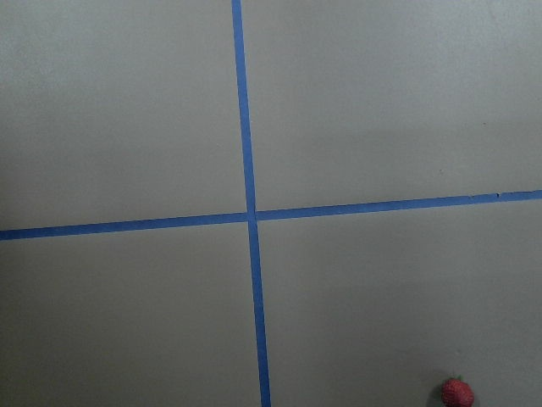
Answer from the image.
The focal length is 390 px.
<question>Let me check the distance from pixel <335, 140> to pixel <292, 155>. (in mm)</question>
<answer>~49 millimetres</answer>
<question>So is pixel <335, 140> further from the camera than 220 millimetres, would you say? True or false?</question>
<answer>True</answer>
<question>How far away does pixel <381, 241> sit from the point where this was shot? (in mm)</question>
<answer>Its depth is about 421 millimetres.</answer>
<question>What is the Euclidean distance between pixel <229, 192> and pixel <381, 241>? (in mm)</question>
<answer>Around 170 millimetres.</answer>
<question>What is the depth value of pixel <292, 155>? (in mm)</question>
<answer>Approximately 423 millimetres.</answer>
